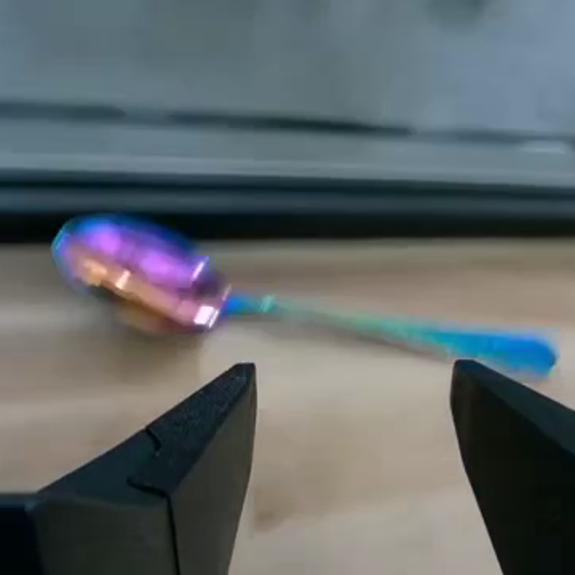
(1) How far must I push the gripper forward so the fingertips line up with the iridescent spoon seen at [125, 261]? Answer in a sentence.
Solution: Ignoring sideways offset, the iridescent spoon seen at [125, 261] is ahead of the fingertips along the gripper's pointing direction by 1.9 in.
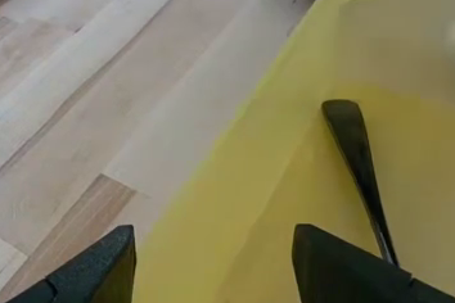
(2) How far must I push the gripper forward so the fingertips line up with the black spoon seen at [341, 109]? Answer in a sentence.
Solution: Ignoring sideways offset, the black spoon seen at [341, 109] is ahead of the fingertips along the gripper's pointing direction by 4.8 in.
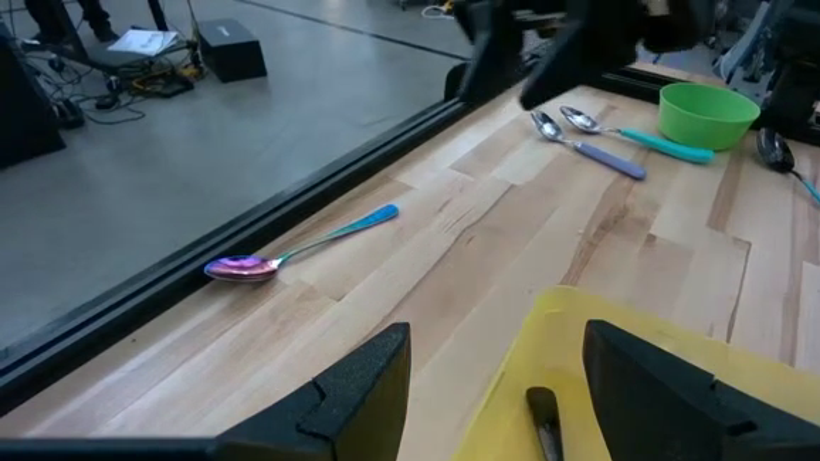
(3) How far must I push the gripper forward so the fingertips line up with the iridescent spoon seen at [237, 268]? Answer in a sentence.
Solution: Ignoring sideways offset, the iridescent spoon seen at [237, 268] is ahead of the fingertips along the gripper's pointing direction by 9.1 in.
